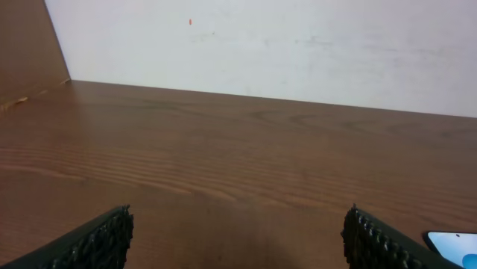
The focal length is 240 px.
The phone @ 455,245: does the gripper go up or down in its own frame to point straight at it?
Go down.
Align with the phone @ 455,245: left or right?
Right, no doubt.
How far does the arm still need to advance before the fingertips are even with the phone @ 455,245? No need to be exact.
About 12 cm along the axis.
